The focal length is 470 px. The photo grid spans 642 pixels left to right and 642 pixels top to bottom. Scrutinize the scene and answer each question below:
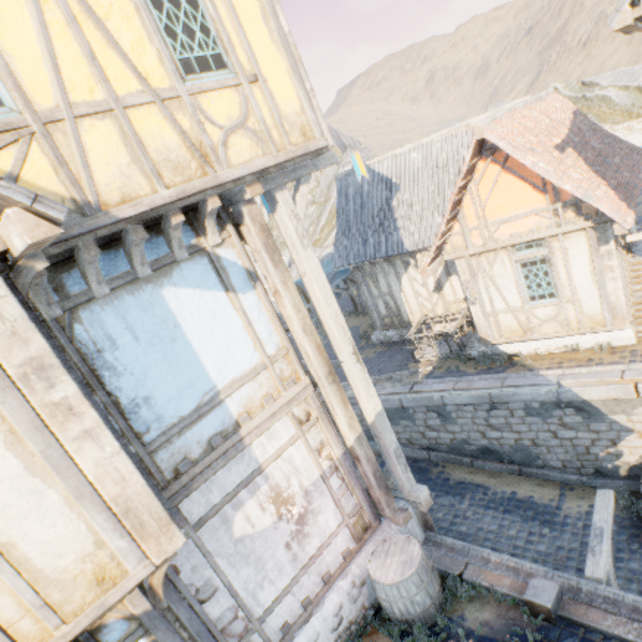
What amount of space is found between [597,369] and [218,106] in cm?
1011

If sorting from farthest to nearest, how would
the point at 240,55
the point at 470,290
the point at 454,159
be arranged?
the point at 454,159 > the point at 470,290 > the point at 240,55

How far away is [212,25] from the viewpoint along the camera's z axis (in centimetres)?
598

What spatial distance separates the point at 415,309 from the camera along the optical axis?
17.5 m

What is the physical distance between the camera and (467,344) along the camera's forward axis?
48.3 ft

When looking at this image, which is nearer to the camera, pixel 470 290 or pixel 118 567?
pixel 118 567

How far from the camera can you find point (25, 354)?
13.3 ft

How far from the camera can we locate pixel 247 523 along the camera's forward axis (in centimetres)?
643

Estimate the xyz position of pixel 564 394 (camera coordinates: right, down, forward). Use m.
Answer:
(6.04, 1.81, 10.84)

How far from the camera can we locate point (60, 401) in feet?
13.7

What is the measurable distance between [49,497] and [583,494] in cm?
1218

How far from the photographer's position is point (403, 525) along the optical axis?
7.79 m

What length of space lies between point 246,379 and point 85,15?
4.21 m

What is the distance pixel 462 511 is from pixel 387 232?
382 inches

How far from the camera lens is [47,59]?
485cm

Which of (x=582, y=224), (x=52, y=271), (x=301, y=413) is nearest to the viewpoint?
(x=52, y=271)

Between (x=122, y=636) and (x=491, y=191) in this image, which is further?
(x=491, y=191)

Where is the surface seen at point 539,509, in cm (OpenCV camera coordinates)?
(581, 498, 1151)

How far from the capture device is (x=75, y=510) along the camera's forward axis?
13.8ft

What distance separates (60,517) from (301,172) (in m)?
5.28

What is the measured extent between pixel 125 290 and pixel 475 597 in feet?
22.0

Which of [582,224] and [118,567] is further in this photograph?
[582,224]

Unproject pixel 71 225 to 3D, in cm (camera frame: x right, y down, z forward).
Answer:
(-229, -87, 482)
